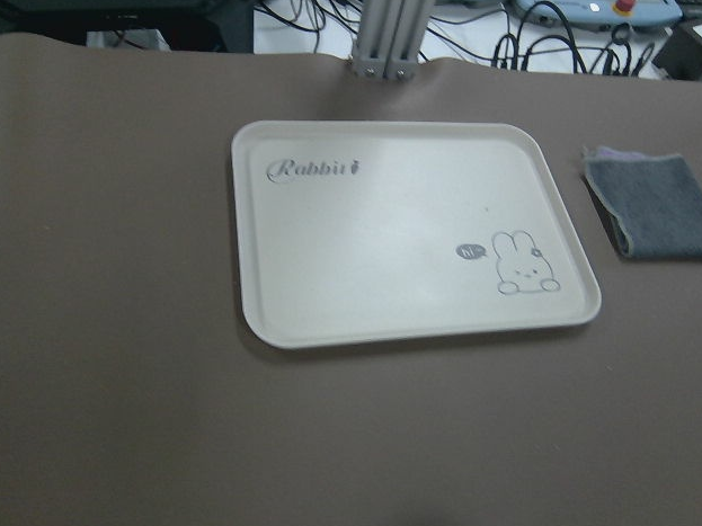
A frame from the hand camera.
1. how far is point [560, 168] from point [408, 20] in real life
215 mm
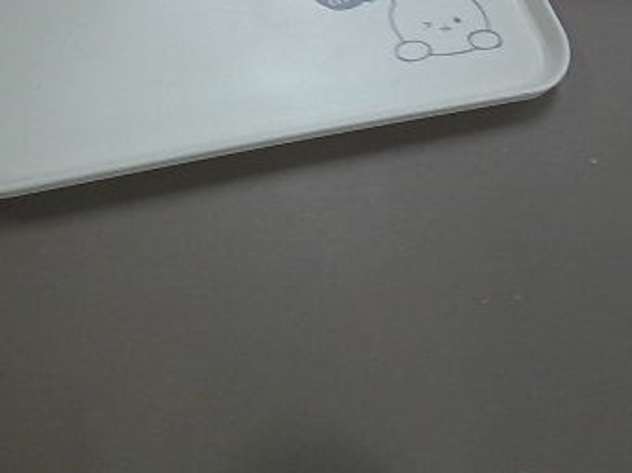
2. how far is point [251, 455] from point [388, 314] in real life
79 mm
